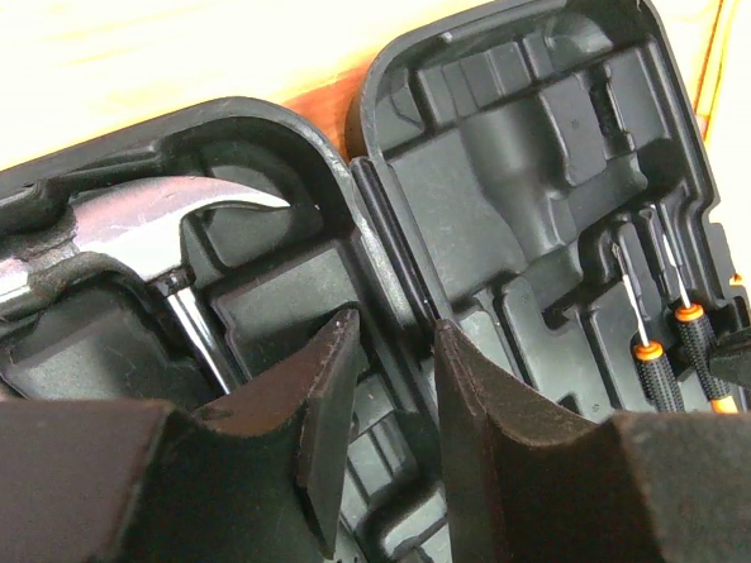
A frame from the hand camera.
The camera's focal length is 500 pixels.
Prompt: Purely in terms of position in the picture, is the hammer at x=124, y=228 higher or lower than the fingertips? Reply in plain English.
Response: In the picture, the hammer at x=124, y=228 appears higher than the fingertips.

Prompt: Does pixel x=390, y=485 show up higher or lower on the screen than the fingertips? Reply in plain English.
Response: In the 2D image, pixel x=390, y=485 appears lower than the fingertips.

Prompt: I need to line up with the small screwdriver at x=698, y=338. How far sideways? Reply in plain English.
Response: Seen from the wrist camera, the small screwdriver at x=698, y=338 is offset from the fingertips by 14 cm to the right.

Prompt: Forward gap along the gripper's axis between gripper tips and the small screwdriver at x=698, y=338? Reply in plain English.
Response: Looking down the gripper's axis, the fingertips are behind the small screwdriver at x=698, y=338 by 4 cm.

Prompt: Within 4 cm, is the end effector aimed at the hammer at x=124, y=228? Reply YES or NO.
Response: NO

